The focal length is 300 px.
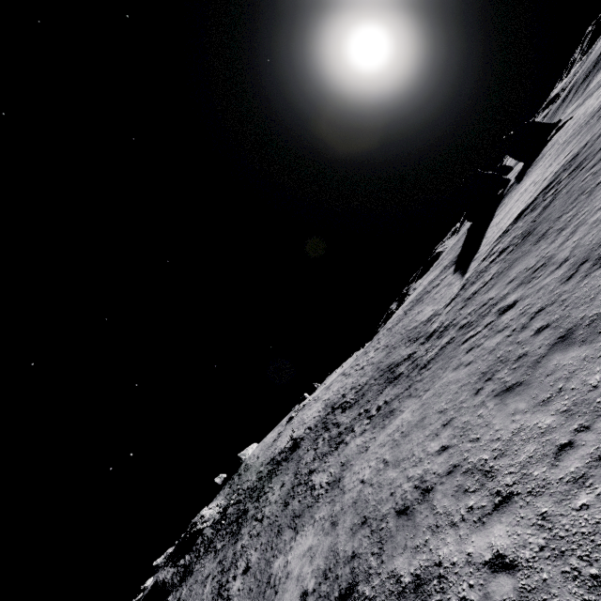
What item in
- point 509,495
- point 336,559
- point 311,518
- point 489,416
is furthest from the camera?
point 311,518

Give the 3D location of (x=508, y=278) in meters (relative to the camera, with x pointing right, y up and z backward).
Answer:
(9.25, 0.98, -13.37)

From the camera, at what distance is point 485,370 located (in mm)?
9328

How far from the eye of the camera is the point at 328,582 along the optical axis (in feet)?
29.6

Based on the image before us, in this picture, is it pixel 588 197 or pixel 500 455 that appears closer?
pixel 500 455

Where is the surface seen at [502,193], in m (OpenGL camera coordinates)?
(27.11, 14.28, -40.25)

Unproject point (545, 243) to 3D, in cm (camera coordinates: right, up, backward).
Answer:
(992, 230, -1218)

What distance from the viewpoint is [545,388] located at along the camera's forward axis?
6.27 metres

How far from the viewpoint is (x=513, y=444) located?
5.95 meters

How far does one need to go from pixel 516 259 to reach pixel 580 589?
13.9 metres

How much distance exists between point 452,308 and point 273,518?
20.0 metres

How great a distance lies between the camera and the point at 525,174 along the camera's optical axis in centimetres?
3419

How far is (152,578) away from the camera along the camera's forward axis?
45.7 meters

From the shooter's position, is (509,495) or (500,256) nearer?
(509,495)

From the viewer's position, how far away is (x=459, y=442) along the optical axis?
25.5 ft

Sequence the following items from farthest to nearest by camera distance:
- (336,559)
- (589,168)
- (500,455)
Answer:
(589,168) > (336,559) > (500,455)

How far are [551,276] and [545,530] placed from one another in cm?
820

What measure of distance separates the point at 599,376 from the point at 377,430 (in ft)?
41.4

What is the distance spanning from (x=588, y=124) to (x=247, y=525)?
41680mm

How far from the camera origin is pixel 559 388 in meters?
5.89

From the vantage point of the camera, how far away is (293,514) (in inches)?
765

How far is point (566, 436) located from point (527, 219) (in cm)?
1699

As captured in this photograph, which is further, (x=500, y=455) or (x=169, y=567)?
(x=169, y=567)
